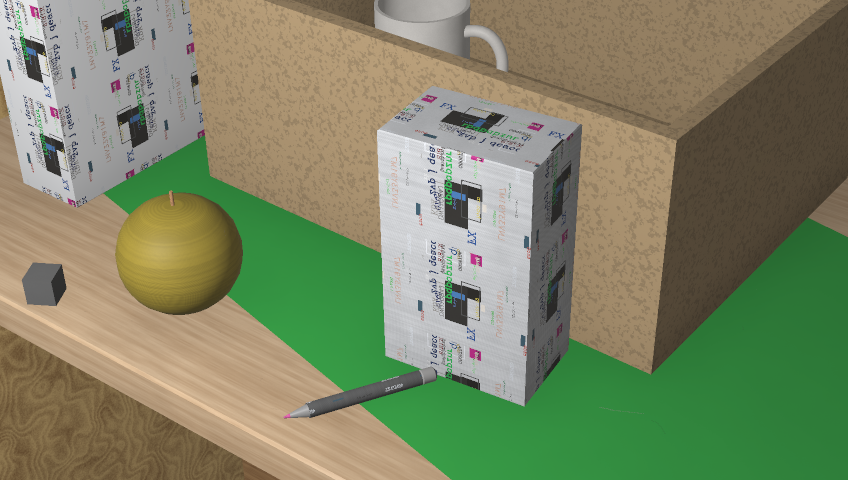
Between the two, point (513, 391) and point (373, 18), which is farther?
point (373, 18)

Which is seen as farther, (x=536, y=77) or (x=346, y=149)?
(x=536, y=77)

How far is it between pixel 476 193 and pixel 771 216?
27.2 centimetres

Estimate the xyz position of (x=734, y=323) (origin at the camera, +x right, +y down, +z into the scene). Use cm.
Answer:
(20.6, 5.6, 87.1)

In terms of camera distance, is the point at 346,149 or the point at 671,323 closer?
the point at 671,323

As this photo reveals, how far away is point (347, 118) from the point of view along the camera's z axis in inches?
35.50

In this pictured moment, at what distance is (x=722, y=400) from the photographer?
807 millimetres

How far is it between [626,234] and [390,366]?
0.570ft

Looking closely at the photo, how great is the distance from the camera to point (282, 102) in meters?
0.94

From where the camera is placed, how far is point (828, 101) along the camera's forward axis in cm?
92.1

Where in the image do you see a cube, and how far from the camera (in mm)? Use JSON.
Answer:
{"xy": [44, 284], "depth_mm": 888}

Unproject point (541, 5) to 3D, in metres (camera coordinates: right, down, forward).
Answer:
(0.100, -0.201, 1.120)

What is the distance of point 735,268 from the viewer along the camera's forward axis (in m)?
0.89

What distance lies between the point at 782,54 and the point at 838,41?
0.10 metres

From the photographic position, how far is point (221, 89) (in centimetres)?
97.7

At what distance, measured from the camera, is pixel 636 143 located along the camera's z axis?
0.75 metres

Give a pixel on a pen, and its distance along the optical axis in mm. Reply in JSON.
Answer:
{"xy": [365, 393], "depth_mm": 805}

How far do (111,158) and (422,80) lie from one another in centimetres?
29.9

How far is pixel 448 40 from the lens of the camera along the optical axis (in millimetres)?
1049
